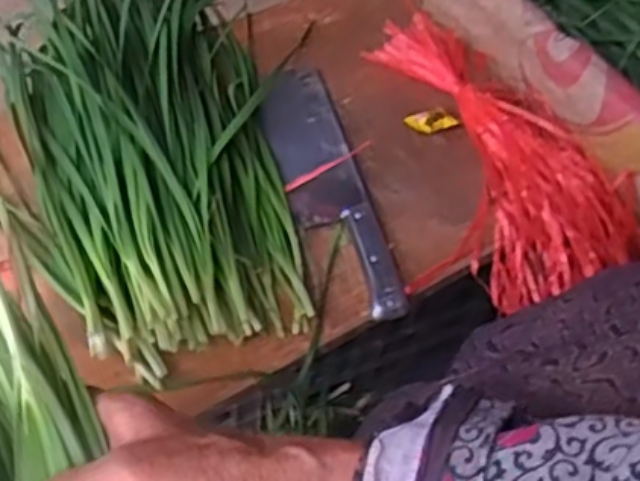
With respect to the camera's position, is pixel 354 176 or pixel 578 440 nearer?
pixel 578 440

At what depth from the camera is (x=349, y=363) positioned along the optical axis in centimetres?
87.4

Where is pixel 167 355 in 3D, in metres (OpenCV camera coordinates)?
(-0.117, 0.089, 0.651)

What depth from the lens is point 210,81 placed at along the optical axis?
2.583ft

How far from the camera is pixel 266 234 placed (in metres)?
0.711

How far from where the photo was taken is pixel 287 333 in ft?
2.207

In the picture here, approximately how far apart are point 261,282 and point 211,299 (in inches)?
2.34

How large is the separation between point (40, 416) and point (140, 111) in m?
0.397

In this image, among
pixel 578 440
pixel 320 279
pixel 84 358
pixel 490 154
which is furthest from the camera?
pixel 490 154

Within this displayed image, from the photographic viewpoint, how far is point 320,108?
31.91 inches

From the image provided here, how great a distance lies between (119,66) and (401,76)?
27.0 cm

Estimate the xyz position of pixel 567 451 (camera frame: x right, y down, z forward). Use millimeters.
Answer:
(104, 88, 358)

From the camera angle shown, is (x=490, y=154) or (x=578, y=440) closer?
(x=578, y=440)

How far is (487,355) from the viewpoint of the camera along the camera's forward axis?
0.569m

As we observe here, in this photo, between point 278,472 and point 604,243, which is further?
point 604,243

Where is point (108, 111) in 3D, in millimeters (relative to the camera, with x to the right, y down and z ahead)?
(-175, -106, 708)

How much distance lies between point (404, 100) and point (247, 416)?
345 mm

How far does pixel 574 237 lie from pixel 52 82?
485 millimetres

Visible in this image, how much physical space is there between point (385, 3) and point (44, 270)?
0.451 metres

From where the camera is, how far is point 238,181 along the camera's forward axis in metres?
0.733

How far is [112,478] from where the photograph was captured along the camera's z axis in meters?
0.351

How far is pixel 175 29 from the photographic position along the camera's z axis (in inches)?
31.36

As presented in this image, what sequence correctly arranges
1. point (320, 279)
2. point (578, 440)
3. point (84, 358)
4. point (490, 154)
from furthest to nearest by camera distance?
1. point (490, 154)
2. point (320, 279)
3. point (84, 358)
4. point (578, 440)
